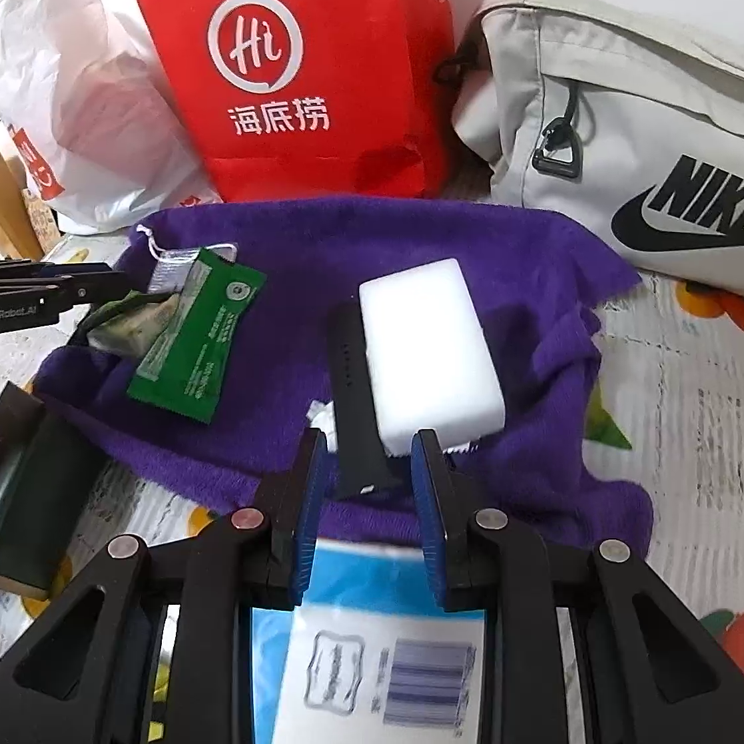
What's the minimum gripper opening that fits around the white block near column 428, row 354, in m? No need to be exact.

0.05 meters

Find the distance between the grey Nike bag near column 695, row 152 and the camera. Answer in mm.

170 millimeters

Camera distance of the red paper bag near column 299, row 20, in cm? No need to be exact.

21 centimeters

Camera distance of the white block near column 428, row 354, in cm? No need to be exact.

17 centimeters

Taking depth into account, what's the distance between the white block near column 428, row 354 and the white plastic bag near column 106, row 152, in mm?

360 millimeters

